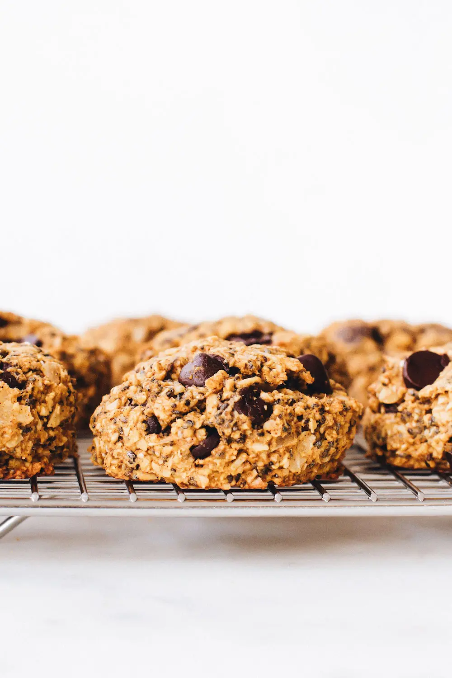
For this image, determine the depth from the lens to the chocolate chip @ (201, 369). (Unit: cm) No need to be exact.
From the viewpoint of this photo, the chocolate chip @ (201, 369) is 27 cm away.

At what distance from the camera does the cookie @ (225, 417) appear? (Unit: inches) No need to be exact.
The cookie @ (225, 417) lies at roughly 10 in from the camera.

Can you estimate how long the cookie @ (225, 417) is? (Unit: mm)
The span of the cookie @ (225, 417) along its longest direction is 66 mm.

